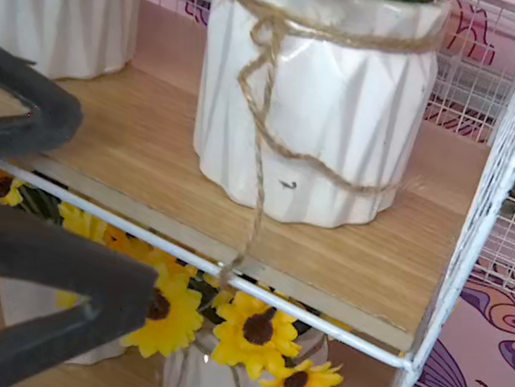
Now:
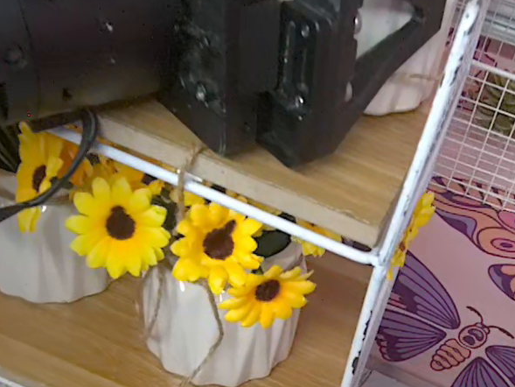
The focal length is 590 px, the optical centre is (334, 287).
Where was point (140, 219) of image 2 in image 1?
[175, 301]
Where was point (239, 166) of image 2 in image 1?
[280, 265]
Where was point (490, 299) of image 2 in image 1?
[499, 375]
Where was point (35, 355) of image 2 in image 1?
out of view
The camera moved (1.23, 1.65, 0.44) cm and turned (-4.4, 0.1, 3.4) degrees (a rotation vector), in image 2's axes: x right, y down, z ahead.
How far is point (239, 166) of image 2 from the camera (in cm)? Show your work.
Match in image 1: (280, 265)
Lens distortion: small, but non-square pixels can throw off triangulation
Depth ≈ 20.2 cm
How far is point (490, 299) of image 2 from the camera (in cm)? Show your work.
Match in image 1: (499, 375)
Lens distortion: small, but non-square pixels can throw off triangulation
Depth ≈ 65.1 cm
